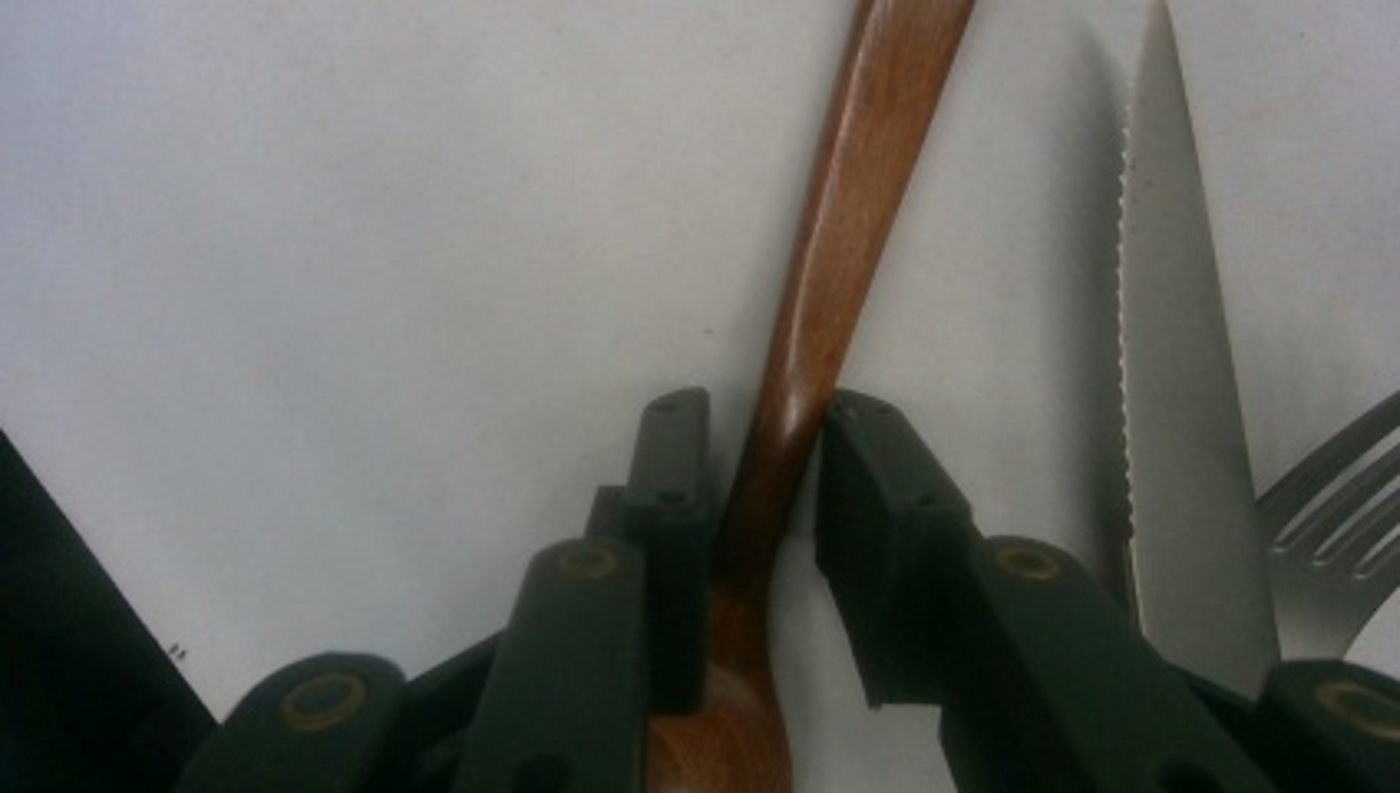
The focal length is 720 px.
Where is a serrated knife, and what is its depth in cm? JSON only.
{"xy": [1177, 431], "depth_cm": 10.5}
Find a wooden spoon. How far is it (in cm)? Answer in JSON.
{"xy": [827, 312], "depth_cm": 10.1}
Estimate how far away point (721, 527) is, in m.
0.091
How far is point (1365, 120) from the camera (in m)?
0.101
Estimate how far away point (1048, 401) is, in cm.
10.7
